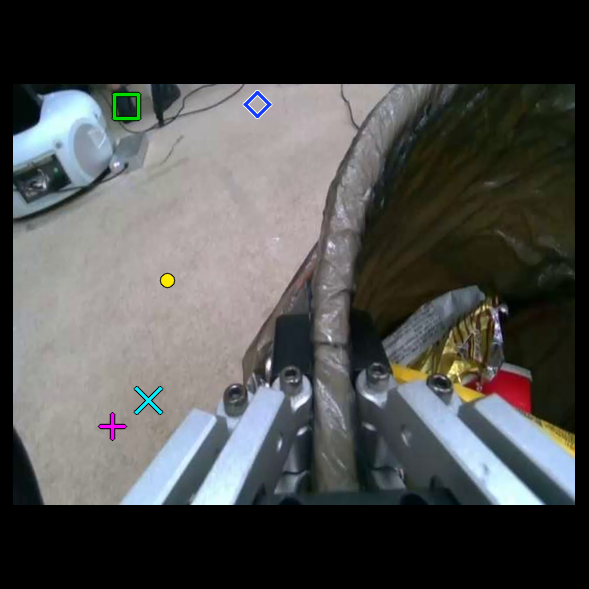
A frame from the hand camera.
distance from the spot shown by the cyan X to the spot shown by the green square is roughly one thousand four hundred eighty millimetres
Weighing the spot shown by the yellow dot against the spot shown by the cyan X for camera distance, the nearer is the spot shown by the cyan X.
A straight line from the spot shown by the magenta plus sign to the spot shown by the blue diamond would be one thousand three hundred one millimetres long.
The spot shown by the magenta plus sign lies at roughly five hundred ninety-five millimetres from the camera.
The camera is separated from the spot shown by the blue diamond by one thousand four hundred sixty-five millimetres.
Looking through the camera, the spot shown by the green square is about one thousand five hundred sixty-six millimetres away.
